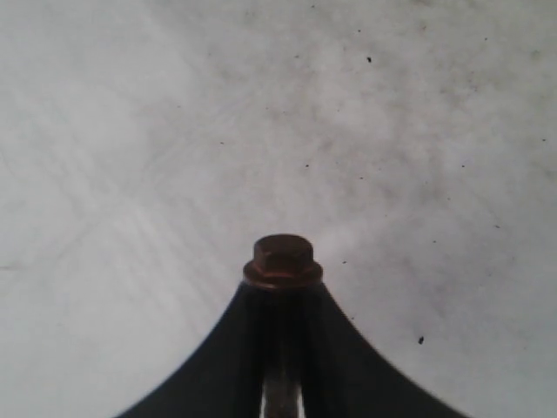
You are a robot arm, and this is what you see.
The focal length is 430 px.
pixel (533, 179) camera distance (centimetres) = 21
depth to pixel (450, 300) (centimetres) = 21
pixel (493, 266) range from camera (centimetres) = 21
